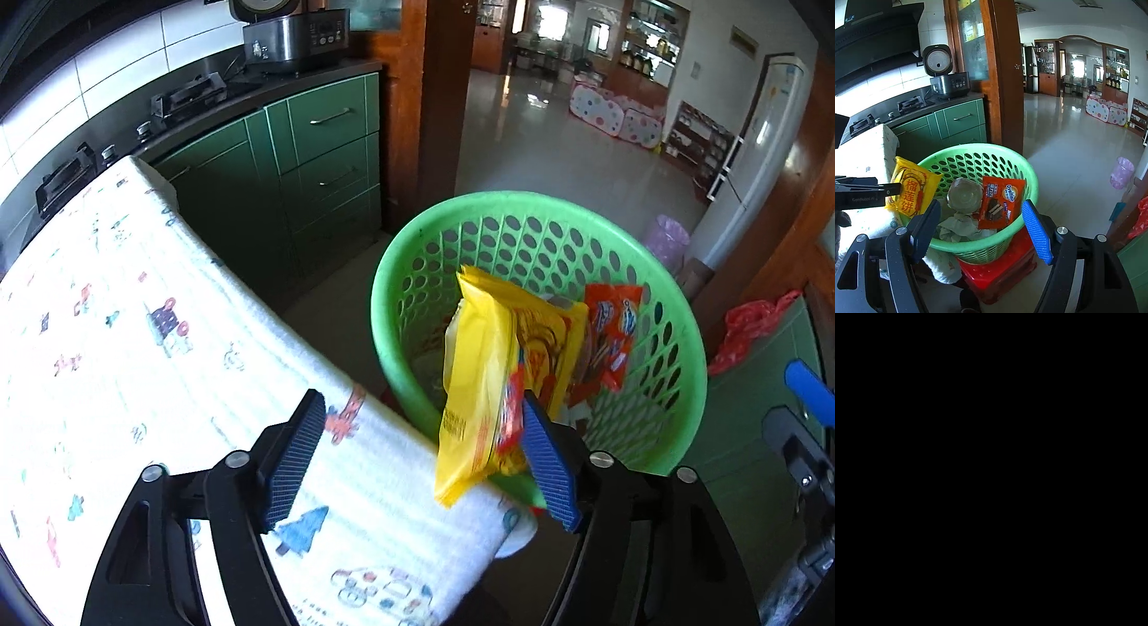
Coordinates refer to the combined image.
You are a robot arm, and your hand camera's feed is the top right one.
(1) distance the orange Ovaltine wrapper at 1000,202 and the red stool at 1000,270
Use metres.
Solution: 0.211 m or so.
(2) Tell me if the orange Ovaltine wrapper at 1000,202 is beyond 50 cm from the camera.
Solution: No
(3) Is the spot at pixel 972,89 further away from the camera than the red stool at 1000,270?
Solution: Yes
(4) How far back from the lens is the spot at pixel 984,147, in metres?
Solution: 0.366 m or so.
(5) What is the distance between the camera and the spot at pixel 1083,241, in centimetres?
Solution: It's about 6.8 cm away.
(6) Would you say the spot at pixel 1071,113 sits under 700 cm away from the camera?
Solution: Yes
